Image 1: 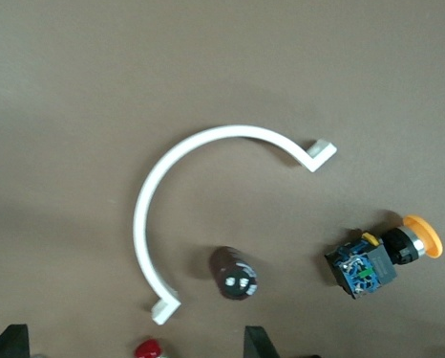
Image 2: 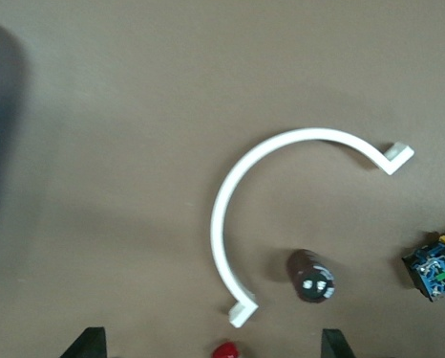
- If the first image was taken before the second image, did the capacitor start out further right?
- No
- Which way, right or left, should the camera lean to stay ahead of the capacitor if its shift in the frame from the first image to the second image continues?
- Right
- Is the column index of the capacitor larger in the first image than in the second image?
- No
